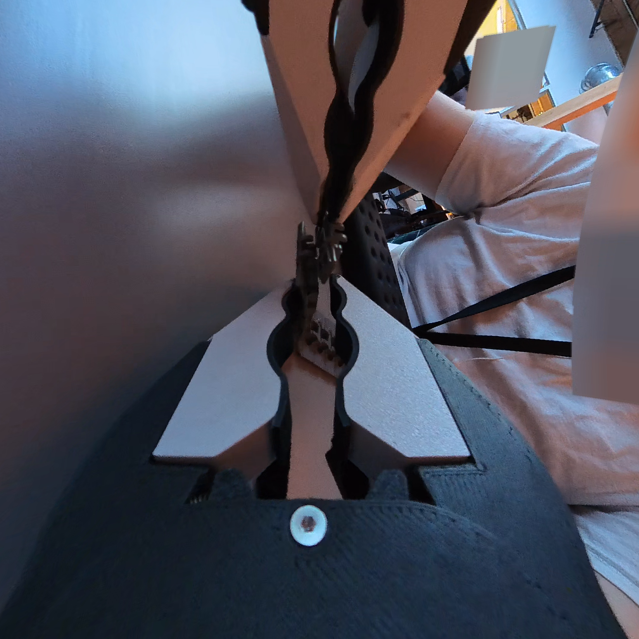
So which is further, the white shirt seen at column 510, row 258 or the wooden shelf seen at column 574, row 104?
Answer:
The wooden shelf
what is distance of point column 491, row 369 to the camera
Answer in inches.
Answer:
13.3in
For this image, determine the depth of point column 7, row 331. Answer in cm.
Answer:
7.7cm
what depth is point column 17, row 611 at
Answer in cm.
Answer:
4.7cm
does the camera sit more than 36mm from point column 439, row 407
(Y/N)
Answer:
Y
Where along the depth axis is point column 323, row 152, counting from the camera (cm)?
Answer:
10.8cm
